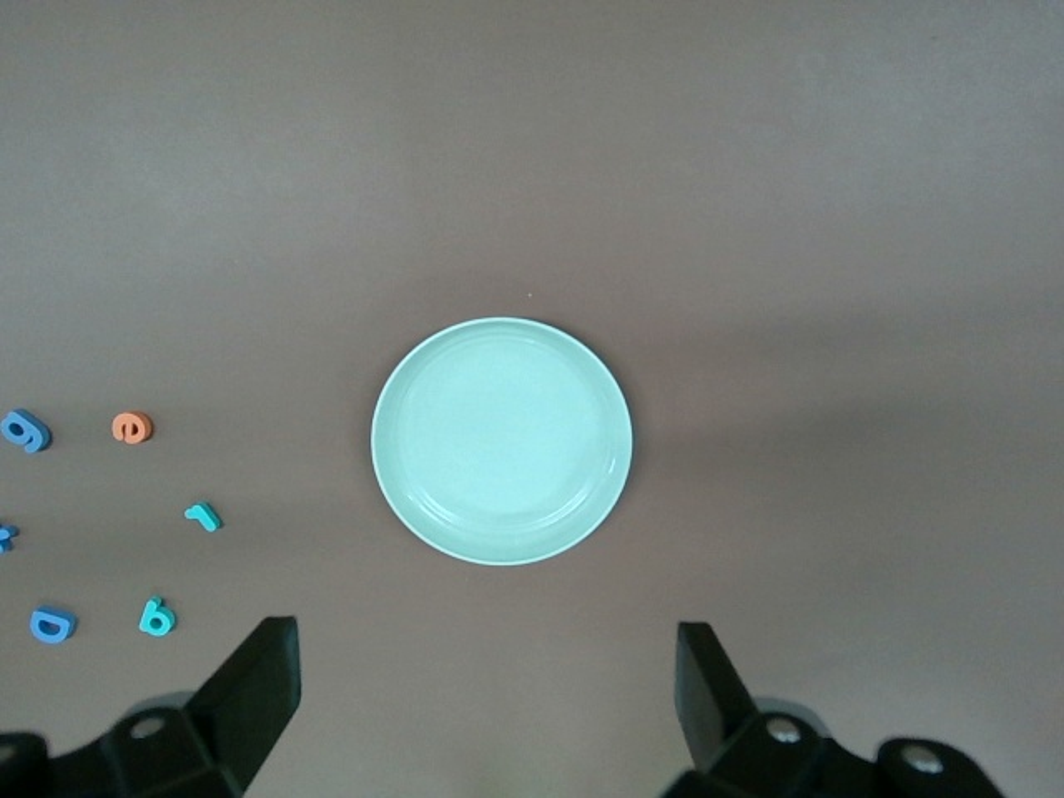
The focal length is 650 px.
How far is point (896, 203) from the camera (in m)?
0.470
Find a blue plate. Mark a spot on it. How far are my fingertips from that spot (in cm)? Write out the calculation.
Where the fingertips would meet: pixel (493, 635), depth ≈ 16.4 cm
Blue plate: pixel (501, 436), depth ≈ 50.9 cm
Forward = object depth − fingertip depth = 50.9 − 16.4 = 34.5 cm
Right of the fingertips ≈ -1.7 cm
Down from the fingertips ≈ -3.2 cm
Distance = √(forward² + right² + down²) = √(34.5² + (-1.7)² + (-3.2)²) = 34.7 cm
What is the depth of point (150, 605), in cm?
54.3
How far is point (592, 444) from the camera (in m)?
0.508
